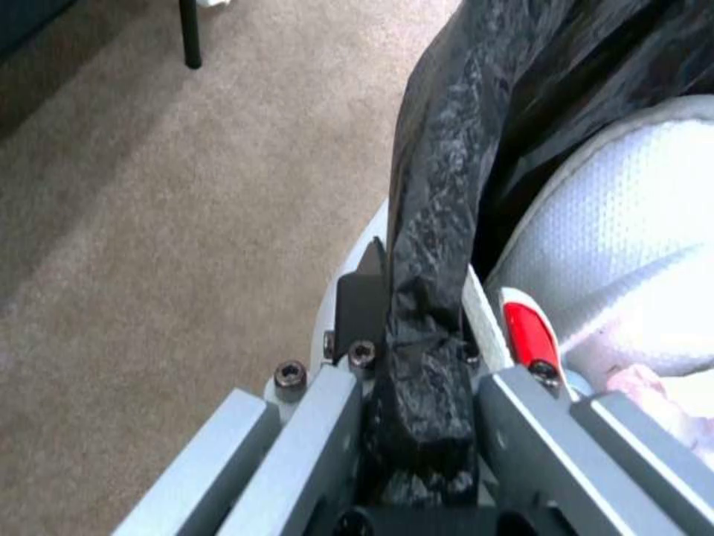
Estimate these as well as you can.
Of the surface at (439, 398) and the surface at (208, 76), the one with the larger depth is the surface at (208, 76).
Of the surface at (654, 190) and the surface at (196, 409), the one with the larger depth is the surface at (196, 409).
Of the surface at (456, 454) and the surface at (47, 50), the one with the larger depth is the surface at (47, 50).
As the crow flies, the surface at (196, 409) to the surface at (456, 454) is 39 cm.
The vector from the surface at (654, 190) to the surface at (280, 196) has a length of 45 cm.
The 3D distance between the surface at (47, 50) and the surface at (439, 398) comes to 68 cm.
